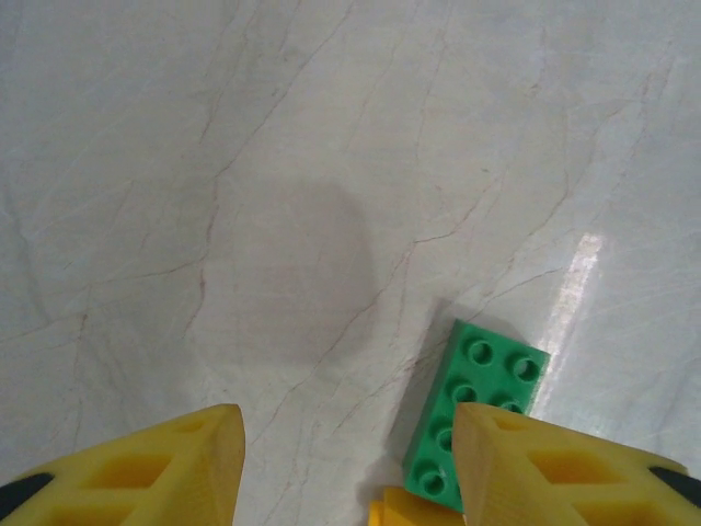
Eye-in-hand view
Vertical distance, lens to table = 174 mm
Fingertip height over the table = 80 mm
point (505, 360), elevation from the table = 19 mm
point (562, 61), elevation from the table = 0 mm
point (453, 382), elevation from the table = 19 mm
